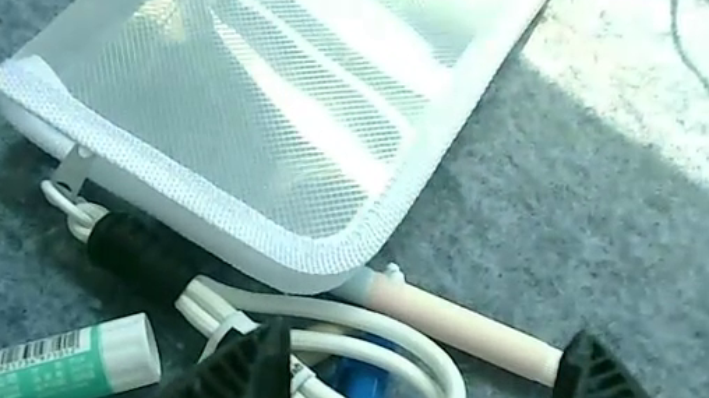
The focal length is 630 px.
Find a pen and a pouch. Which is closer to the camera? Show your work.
Pen: pixel (465, 328), depth ≈ 18.8 cm
Pouch: pixel (292, 67), depth ≈ 22.6 cm
Compare the depths: 18.8 < 22.6
Closer to the camera: pen
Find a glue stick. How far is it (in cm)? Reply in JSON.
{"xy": [13, 376], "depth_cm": 15.9}
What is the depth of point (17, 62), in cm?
19.6
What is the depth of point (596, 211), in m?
0.219
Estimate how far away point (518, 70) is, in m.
0.239
